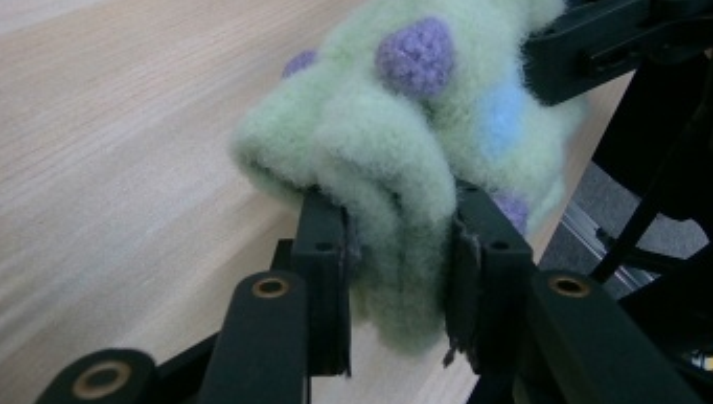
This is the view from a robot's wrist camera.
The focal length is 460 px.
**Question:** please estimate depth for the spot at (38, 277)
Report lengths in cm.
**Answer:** 11.8 centimeters

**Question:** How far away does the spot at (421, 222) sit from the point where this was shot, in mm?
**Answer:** 84 millimeters

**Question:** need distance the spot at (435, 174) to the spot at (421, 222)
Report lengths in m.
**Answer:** 0.010 meters

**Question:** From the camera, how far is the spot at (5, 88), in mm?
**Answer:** 133 millimeters

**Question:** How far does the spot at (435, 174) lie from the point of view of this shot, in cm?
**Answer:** 8.1 centimeters

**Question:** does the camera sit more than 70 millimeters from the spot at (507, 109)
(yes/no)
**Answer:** Yes

